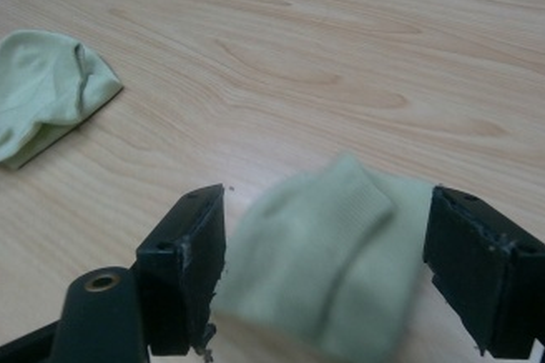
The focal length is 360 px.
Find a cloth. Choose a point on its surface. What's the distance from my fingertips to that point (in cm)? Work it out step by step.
Where the fingertips would meet: pixel (318, 217), depth ≈ 11.2 cm
Cloth: pixel (326, 242), depth ≈ 12.5 cm
Forward = object depth - fingertip depth = 12.5 - 11.2 = 1.3 cm
Right of the fingertips ≈ 0.4 cm
Down from the fingertips ≈ 0.9 cm
Distance = √(forward² + right² + down²) = √(1.3² + 0.4² + 0.9²) = 1.6 cm
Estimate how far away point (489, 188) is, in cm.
15.8
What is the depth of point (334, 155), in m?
0.179
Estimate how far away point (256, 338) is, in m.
0.136
